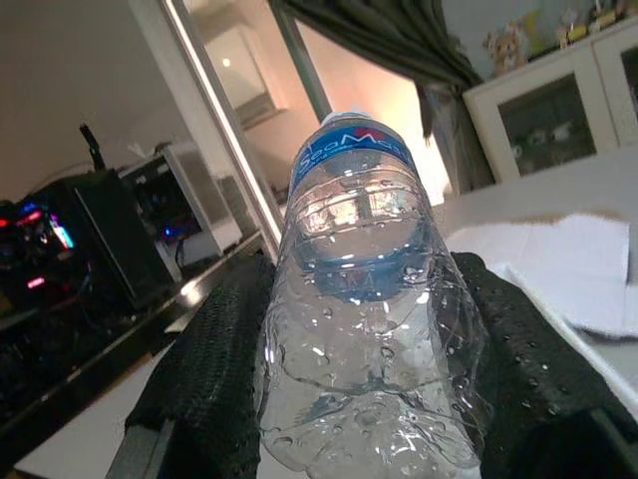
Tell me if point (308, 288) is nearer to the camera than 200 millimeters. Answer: yes
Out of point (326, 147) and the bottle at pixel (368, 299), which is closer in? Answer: bottle at pixel (368, 299)
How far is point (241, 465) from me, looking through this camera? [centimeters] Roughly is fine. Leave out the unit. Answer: 7
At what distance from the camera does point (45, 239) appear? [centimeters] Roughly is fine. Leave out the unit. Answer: 97
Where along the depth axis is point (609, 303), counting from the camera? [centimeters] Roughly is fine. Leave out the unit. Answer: 27
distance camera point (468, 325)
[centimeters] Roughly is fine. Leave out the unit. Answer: 7
